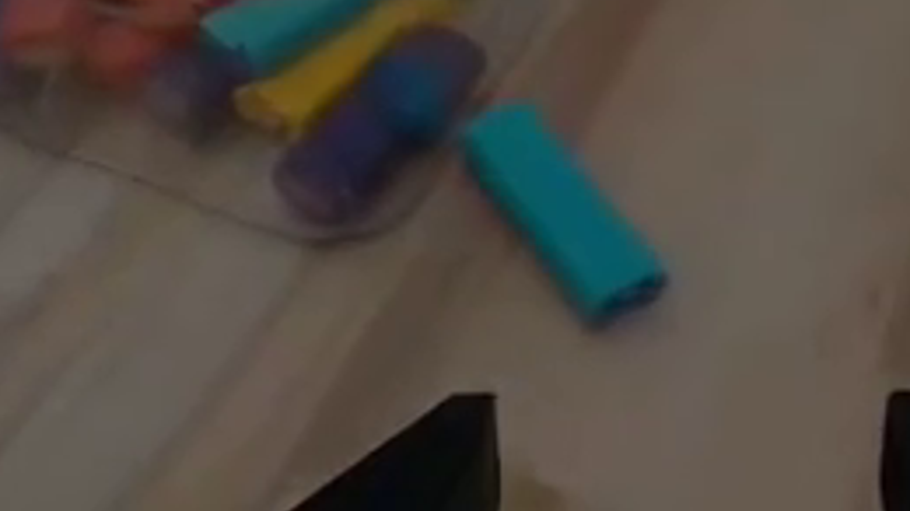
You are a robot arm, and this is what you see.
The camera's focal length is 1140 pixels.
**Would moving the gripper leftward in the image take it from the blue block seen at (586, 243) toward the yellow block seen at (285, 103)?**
Yes.

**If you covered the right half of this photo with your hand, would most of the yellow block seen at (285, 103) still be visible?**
Yes.

